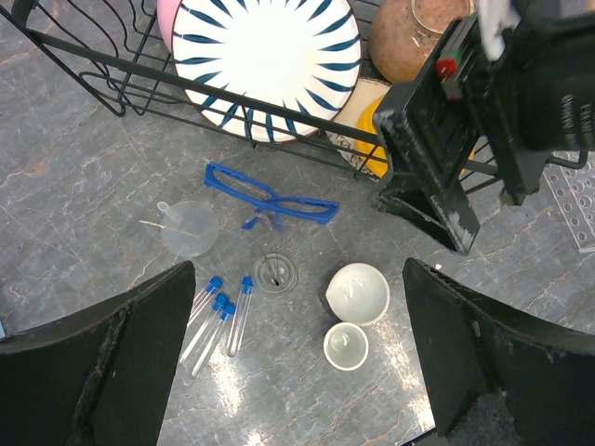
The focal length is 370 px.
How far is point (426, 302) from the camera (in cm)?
12.2
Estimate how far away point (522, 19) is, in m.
0.14
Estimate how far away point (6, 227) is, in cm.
39.9
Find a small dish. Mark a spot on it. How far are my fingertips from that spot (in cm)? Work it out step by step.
Where the fingertips would meet: at (298, 270), depth ≈ 14.9 cm
Small dish: at (358, 292), depth ≈ 38.9 cm
Forward = object depth - fingertip depth = 38.9 - 14.9 = 24.0 cm
Right of the fingertips ≈ 6.1 cm
Down from the fingertips ≈ 5.4 cm
Total distance = √(forward² + right² + down²) = √(24.0² + 6.1² + 5.4²) = 25.3 cm
